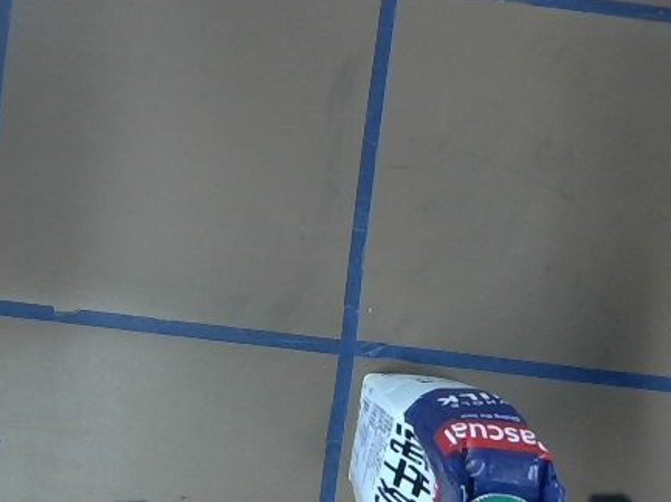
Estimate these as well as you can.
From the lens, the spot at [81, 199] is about 45.4 cm away.
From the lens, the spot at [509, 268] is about 46.9 cm away.
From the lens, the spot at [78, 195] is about 45.4 cm away.
